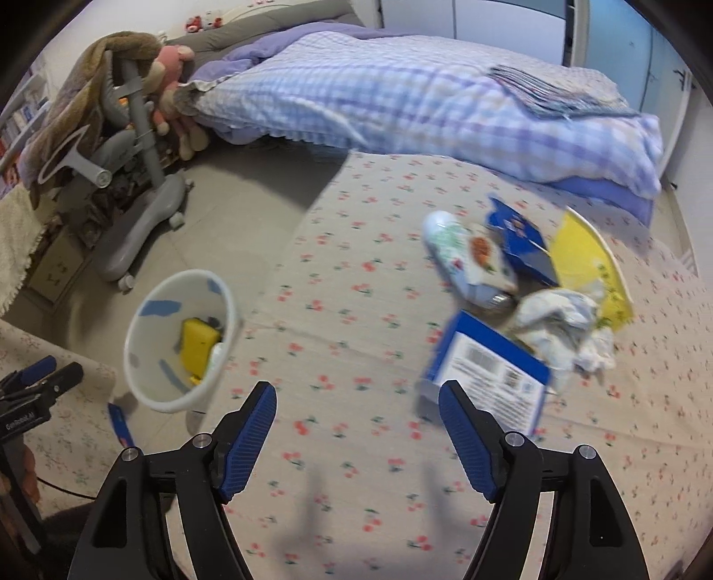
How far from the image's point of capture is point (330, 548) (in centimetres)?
14.6

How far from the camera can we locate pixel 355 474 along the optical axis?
6.86 inches

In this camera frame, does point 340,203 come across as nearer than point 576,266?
No

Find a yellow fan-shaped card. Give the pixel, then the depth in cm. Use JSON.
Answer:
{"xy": [588, 263], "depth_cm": 17.5}

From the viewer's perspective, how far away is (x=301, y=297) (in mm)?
261

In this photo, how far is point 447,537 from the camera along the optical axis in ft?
0.462

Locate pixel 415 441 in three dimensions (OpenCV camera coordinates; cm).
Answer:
(4.0, 9.1, 18.0)

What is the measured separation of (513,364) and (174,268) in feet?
3.159

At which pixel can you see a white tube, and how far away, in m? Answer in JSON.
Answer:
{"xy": [446, 245], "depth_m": 0.232}

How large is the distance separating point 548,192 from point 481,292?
0.794 feet

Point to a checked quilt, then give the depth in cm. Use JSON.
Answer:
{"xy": [401, 89], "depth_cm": 36.5}

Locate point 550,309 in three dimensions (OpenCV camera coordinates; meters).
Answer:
(0.141, -0.004, 0.167)

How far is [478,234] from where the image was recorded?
0.212 metres

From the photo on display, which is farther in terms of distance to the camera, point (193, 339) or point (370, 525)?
point (193, 339)

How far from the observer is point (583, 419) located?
16.2cm

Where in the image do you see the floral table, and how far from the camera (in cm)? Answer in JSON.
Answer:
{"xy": [348, 312], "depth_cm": 24.0}

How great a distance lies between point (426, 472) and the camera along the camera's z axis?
168 mm

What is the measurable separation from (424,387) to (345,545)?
133mm

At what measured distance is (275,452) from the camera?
18.8 centimetres

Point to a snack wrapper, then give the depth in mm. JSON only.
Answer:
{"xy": [486, 258], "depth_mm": 202}

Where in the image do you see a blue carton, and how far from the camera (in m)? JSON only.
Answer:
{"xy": [522, 241], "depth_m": 0.201}

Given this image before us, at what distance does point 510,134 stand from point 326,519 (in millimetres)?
448

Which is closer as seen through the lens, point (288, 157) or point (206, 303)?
point (206, 303)
